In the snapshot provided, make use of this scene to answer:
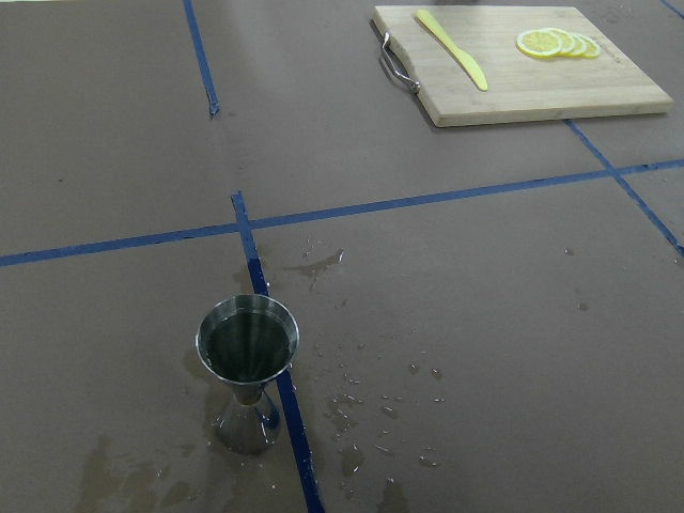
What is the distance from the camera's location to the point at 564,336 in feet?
1.31

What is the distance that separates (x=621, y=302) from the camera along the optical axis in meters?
0.43

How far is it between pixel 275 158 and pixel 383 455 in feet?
0.96

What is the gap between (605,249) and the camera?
465 millimetres

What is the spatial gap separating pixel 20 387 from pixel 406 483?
255 millimetres

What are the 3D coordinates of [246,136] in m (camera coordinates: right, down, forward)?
(-0.096, -0.123, 0.498)

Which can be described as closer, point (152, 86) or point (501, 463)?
point (501, 463)

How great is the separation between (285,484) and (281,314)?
124 mm

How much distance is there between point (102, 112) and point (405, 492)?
1.443 feet

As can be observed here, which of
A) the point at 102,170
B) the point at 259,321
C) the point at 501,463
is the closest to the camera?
the point at 259,321

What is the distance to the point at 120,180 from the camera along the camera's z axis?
43.9cm

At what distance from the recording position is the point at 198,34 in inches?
23.56

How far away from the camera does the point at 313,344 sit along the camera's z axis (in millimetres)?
366

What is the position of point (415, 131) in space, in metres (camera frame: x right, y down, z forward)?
(0.078, -0.137, 0.537)

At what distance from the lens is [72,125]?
1.555ft

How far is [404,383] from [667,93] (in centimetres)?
58.7

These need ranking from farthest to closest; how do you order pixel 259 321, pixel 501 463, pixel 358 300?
1. pixel 358 300
2. pixel 501 463
3. pixel 259 321

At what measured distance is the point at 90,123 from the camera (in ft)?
1.57

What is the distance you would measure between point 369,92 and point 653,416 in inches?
16.57

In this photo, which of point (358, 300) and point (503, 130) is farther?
point (503, 130)

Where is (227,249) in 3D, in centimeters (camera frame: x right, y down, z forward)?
(-9.5, -0.8, 40.8)

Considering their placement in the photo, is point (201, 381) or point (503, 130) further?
point (503, 130)

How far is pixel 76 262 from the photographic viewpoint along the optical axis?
1.253 feet
